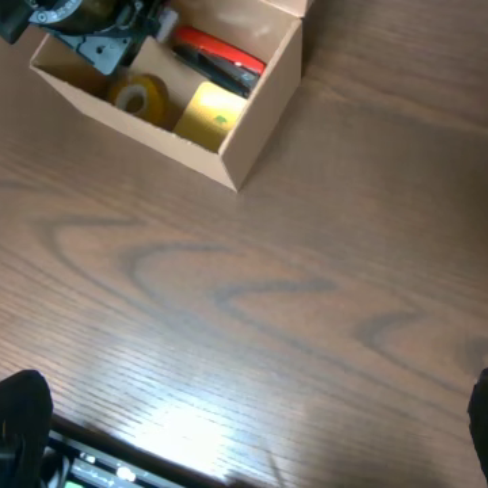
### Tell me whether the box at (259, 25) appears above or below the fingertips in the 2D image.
The box at (259, 25) appears above the fingertips in the 2D image.

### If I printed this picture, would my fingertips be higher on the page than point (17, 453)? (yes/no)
Yes.

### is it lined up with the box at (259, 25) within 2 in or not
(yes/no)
no

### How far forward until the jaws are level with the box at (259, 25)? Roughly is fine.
Still 36 cm.

